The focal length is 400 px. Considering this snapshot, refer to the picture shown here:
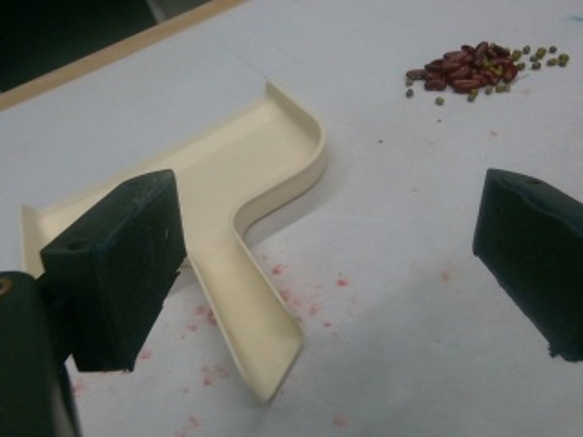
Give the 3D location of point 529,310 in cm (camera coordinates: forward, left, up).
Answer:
(8.3, -5.1, -2.0)

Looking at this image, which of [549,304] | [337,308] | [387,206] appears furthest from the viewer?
[387,206]

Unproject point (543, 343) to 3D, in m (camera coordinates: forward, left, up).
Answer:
(0.144, -0.095, -0.047)

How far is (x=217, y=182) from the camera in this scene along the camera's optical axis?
0.240m

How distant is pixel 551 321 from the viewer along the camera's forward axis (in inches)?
3.02

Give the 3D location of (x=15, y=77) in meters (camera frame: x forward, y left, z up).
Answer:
(1.637, 1.112, 0.570)

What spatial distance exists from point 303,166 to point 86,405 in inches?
5.79

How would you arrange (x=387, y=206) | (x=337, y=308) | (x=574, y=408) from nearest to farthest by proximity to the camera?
(x=574, y=408), (x=337, y=308), (x=387, y=206)

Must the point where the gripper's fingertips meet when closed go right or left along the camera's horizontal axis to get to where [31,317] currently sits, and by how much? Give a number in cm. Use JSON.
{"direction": "left", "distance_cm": 4.9}

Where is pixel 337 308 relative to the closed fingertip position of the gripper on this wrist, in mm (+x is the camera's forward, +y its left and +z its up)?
(65, -11, -44)

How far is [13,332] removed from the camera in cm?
5.9

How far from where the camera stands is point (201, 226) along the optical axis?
221 mm

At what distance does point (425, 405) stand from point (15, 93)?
489 millimetres

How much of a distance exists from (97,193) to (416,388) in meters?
0.220

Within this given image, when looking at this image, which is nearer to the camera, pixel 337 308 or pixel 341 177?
pixel 337 308

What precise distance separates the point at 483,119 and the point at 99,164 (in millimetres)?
252

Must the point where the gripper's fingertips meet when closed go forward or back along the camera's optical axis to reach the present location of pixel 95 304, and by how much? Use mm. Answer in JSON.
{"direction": "back", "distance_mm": 36}

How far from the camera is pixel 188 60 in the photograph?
0.350 m

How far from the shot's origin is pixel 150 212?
0.284ft

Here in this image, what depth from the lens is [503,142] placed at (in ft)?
0.693

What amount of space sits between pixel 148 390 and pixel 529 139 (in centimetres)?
22.5

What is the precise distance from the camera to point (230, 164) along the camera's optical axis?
249mm

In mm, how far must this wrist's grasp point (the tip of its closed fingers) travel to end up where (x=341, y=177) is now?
116

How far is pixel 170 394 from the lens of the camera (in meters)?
0.164

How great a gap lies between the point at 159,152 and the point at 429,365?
215 millimetres

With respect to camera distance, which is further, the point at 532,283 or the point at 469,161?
the point at 469,161

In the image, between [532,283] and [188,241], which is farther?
[188,241]
